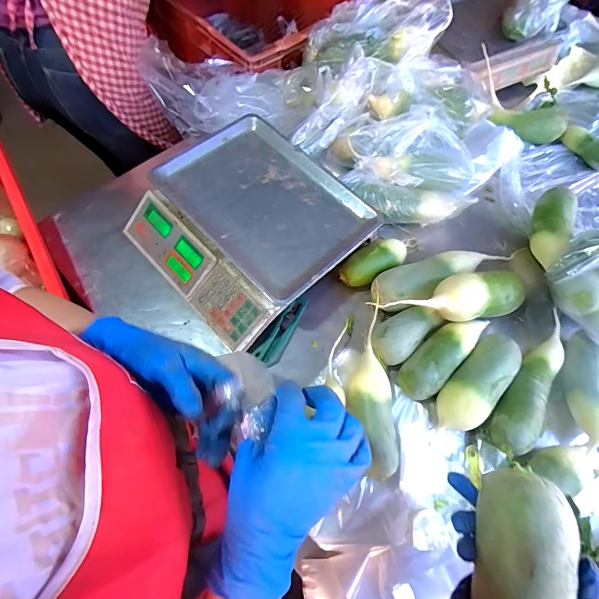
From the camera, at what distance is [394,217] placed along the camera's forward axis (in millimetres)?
697

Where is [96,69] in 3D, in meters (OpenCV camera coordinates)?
(-0.394, -0.447, 0.706)

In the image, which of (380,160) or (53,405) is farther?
(380,160)

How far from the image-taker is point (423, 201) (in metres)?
0.692

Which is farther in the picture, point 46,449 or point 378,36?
point 378,36

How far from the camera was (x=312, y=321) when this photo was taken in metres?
0.632

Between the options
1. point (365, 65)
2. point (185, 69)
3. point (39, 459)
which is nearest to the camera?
point (39, 459)

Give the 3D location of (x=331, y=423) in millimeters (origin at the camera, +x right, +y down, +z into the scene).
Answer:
(23, 90, 263)

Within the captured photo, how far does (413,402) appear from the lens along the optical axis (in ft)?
1.880

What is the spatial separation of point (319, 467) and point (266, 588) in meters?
0.087

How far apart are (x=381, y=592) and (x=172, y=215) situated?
615 millimetres

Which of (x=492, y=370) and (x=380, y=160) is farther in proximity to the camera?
(x=380, y=160)

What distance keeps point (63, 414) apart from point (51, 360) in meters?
0.036

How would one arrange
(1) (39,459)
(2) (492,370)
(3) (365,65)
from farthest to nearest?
(3) (365,65), (2) (492,370), (1) (39,459)

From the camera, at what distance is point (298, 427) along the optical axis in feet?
0.848

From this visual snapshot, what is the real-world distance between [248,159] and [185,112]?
0.154 meters

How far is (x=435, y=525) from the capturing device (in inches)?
17.95

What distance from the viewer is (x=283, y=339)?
0.611 meters

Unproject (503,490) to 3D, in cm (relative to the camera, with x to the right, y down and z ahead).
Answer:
(17.3, 16.3, 31.0)

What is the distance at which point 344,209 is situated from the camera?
0.624 meters

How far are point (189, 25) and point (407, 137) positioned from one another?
631mm

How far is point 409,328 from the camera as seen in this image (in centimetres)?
56.6

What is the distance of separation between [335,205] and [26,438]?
0.529m
